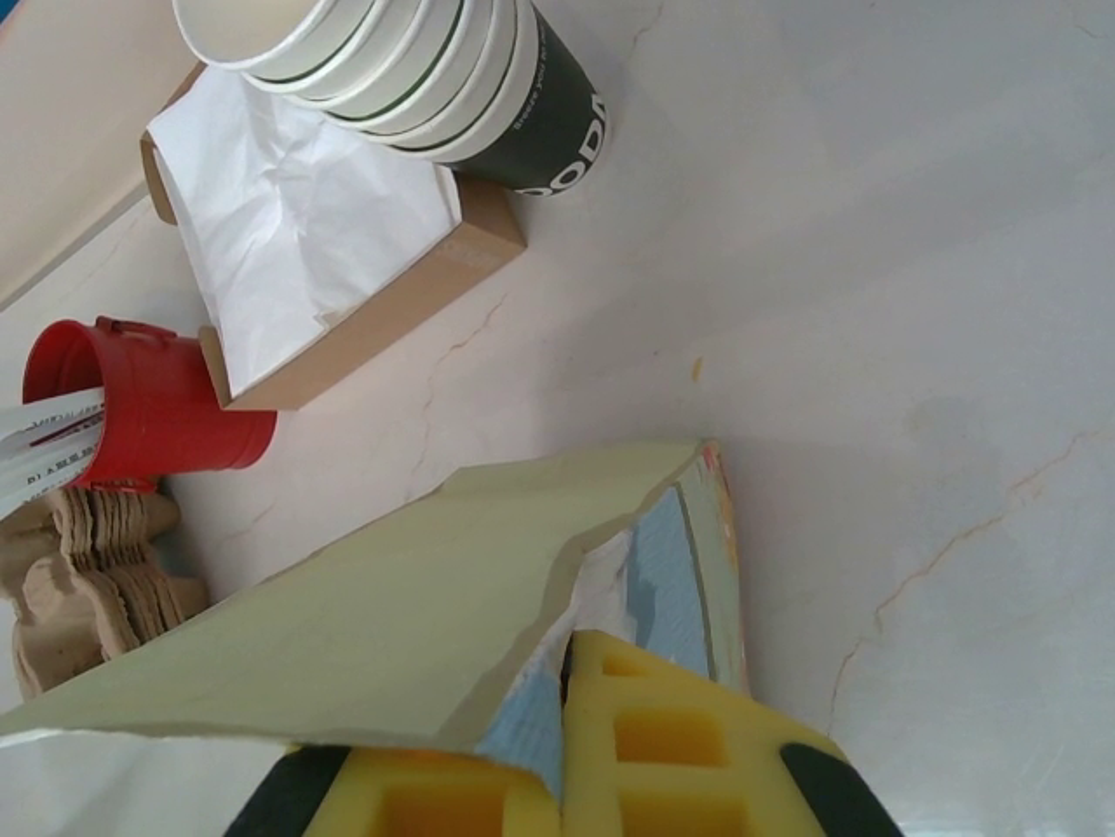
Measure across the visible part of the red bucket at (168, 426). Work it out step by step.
Real span: about 9.2 cm
Edges: (149, 326), (149, 476)
Apparent span = 476 - 326 = 150 px
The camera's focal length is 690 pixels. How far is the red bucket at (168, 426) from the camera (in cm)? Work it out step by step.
Depth = focal length * real span / apparent span = 690 * 9.2 / 150 = 42.3 cm
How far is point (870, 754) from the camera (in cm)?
29.2
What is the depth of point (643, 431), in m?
0.344
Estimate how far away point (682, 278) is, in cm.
33.4
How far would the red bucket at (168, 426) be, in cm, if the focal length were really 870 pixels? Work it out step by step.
Depth = focal length * real span / apparent span = 870 * 9.2 / 150 = 53.4 cm
